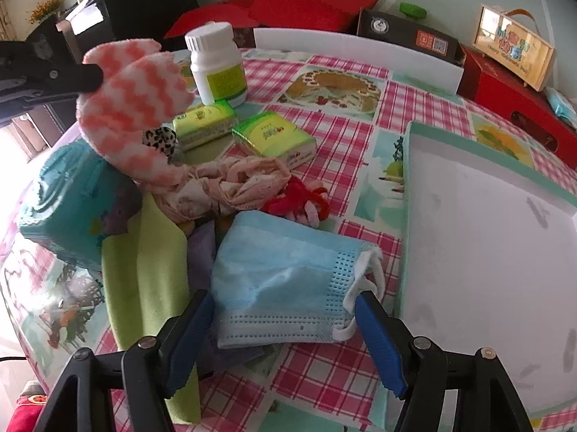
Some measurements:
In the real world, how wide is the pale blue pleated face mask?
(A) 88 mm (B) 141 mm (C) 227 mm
(A) 88 mm
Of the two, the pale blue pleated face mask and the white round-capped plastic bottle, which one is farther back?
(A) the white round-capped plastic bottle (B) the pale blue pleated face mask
(A) the white round-capped plastic bottle
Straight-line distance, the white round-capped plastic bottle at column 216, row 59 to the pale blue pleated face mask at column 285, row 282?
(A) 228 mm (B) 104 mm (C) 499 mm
(A) 228 mm
